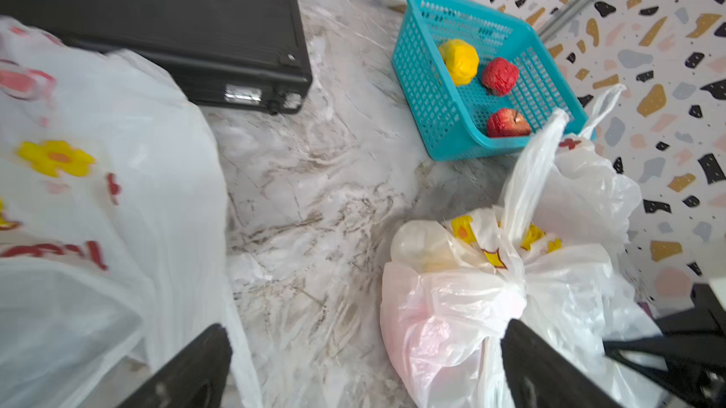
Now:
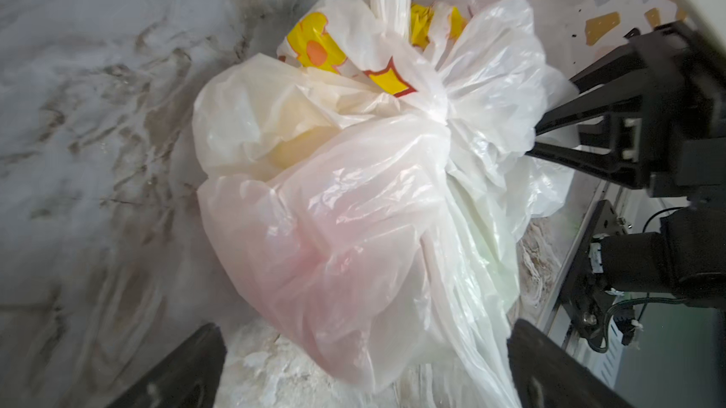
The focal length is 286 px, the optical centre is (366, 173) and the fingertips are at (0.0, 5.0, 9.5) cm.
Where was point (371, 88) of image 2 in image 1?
[483, 257]
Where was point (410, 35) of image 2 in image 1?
[521, 242]
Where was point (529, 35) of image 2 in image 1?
[592, 269]
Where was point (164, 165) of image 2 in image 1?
[373, 253]
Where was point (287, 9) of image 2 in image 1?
[438, 186]
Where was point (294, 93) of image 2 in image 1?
[445, 243]
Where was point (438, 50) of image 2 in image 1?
[530, 254]
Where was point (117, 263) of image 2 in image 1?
[348, 295]
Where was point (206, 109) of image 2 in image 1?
[404, 233]
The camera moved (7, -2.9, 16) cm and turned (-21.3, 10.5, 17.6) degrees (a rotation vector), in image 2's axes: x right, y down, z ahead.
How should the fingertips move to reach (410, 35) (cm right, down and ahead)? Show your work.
Match in image 1: (521, 242)
Lens distortion: small, but non-square pixels can throw off triangulation
Depth by eye: about 15.0 cm
Right of the camera: about 2.3 cm
Down from the camera: about -6.8 cm
From the fingertips = (right, down, depth) - fingertips = (2.3, -6.8, 15.0) - (0.0, 5.0, 9.5) = (2.3, -11.8, 5.5) cm
Is that point where the fingertips would close? no
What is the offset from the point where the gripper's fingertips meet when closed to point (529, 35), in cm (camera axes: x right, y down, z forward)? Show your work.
Match in image 1: (592, 269)
Lens distortion: small, but non-square pixels can throw off triangulation
Depth by eye: about 15.4 cm
Right of the camera: about 8.8 cm
Down from the camera: about -7.0 cm
From the fingertips = (right, down, depth) - fingertips = (8.8, -7.0, 15.4) - (0.0, 5.0, 9.5) = (8.8, -12.0, 5.9) cm
Is that point where the fingertips would close? no
